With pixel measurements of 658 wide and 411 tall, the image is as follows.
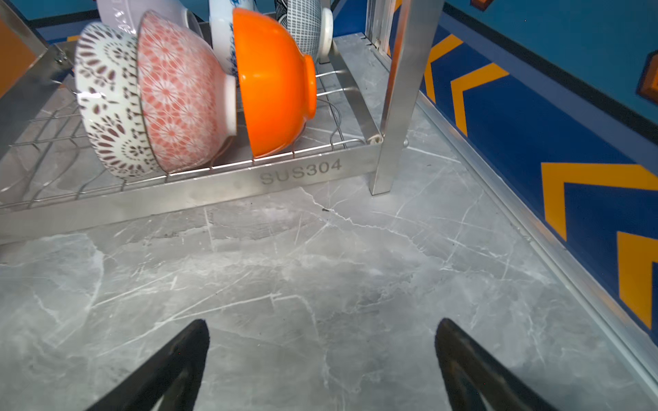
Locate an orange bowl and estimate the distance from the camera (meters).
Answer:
(275, 81), 0.162 meters

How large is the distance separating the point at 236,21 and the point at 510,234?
275mm

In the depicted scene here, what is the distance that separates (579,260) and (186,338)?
0.351m

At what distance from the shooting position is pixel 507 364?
0.157m

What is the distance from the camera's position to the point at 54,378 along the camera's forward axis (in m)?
0.164

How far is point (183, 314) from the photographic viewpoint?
0.184 meters

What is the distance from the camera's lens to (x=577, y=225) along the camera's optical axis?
0.766ft

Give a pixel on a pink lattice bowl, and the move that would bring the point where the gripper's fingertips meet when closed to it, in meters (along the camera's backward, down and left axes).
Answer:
[179, 96], offset (-0.059, -0.115, 0.096)

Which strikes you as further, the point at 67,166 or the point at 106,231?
the point at 67,166

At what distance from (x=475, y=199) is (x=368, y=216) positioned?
0.357 ft

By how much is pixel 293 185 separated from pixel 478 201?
7.16 inches

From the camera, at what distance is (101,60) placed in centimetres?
15.0

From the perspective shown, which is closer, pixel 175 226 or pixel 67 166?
pixel 175 226

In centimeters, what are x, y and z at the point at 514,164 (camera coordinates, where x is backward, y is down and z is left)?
(-28.2, -4.2, -23.6)

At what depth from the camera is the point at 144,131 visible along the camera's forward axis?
168 mm

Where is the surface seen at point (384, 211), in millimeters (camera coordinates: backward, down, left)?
(-227, 10, -62)

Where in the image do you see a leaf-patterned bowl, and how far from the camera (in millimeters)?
(107, 100), 151 millimeters

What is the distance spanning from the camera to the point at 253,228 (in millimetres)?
223

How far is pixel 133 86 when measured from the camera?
0.517 feet

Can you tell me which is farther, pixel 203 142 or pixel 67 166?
pixel 67 166
